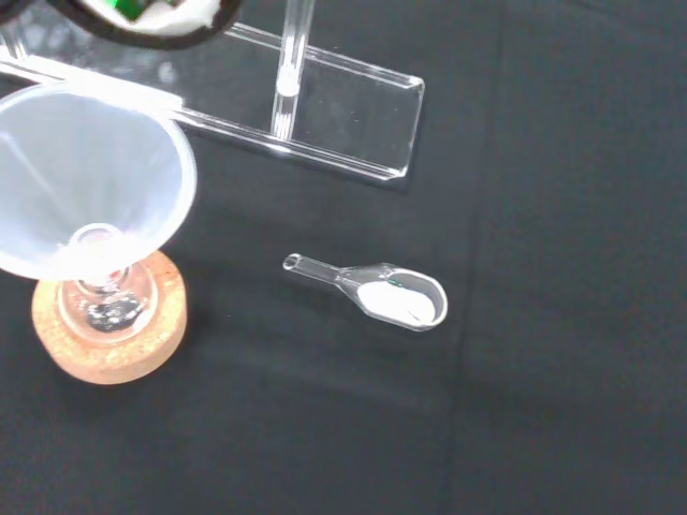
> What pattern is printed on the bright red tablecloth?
The cloth is plain and dark, not red
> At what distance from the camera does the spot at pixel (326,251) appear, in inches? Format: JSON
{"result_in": 17.4}
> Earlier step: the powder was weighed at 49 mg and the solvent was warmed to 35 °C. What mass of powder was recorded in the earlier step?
49 mg
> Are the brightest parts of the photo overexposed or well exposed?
Overexposed, with washed-out highlights
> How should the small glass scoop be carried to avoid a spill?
Keep it level and grip it gently
